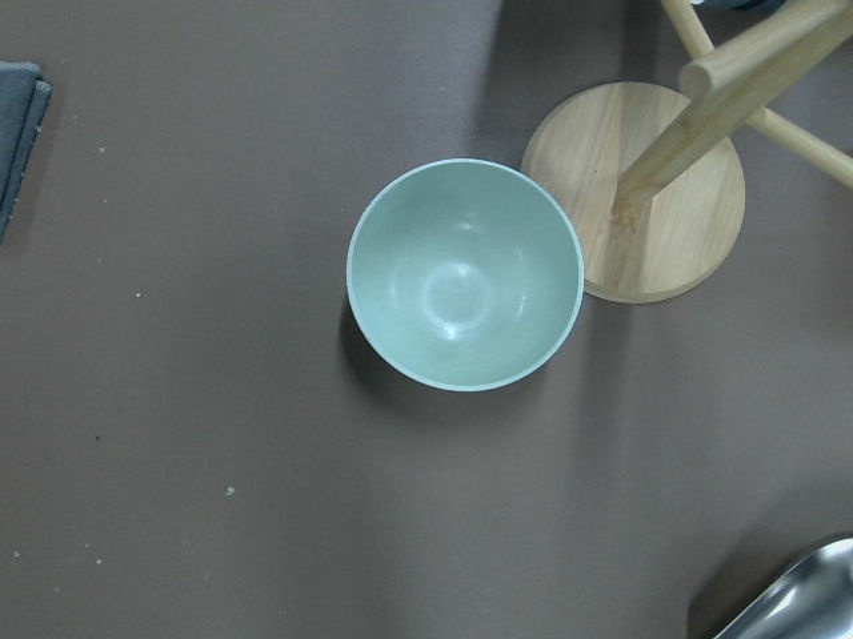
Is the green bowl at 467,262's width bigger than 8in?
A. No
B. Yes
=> A
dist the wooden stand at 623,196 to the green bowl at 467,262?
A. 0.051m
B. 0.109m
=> B
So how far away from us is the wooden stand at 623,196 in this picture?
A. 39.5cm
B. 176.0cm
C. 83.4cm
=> A
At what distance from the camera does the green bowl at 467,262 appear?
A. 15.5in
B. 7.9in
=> A
